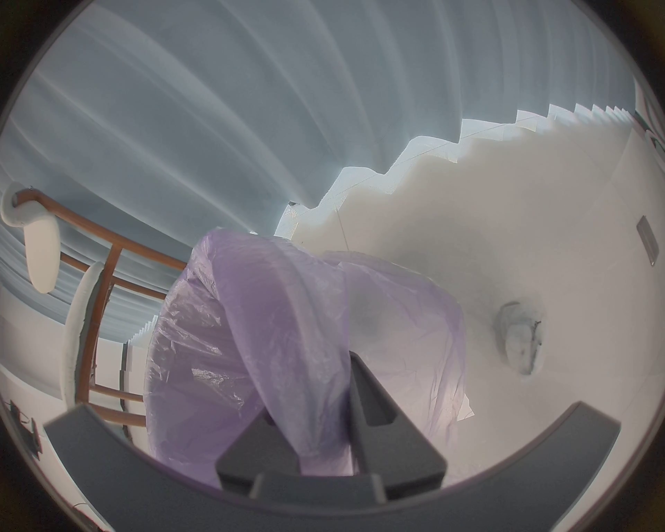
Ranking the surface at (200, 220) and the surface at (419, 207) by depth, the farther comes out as the surface at (200, 220).
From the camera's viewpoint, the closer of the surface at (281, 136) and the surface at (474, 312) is the surface at (474, 312).
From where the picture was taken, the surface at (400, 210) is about 361 millimeters away.
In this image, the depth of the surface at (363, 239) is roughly 382 millimeters.
